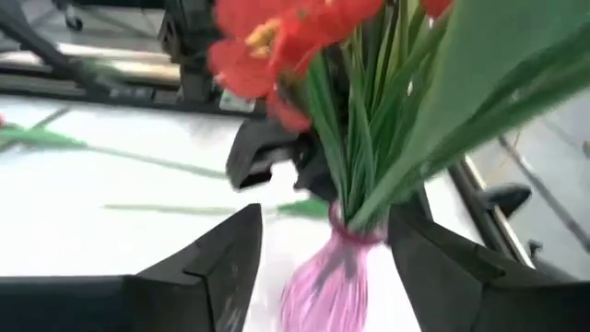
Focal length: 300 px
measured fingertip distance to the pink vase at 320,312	17 cm
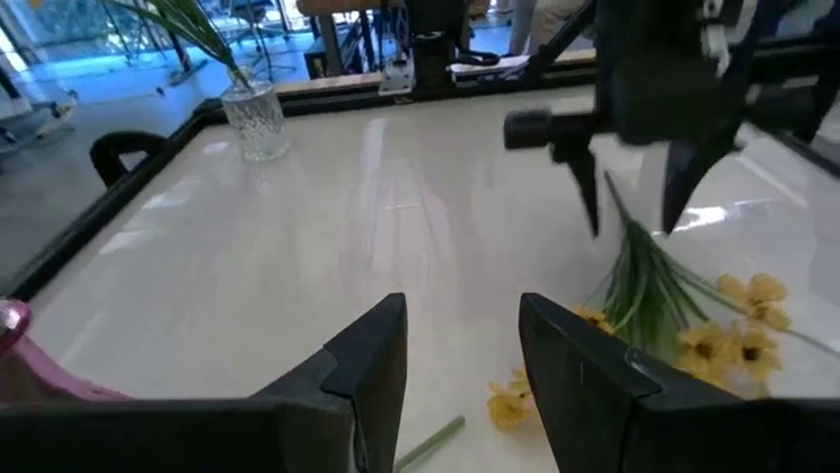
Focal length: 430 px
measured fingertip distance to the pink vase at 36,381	14 cm
